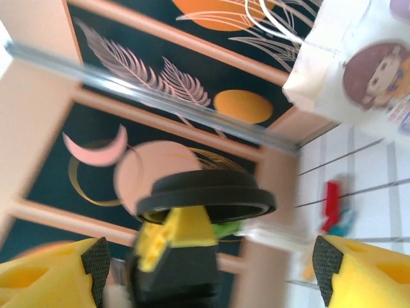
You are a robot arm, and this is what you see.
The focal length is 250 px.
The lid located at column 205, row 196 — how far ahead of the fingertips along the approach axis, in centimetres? 3.9 cm
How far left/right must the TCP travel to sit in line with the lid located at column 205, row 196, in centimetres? left: 0.2 cm
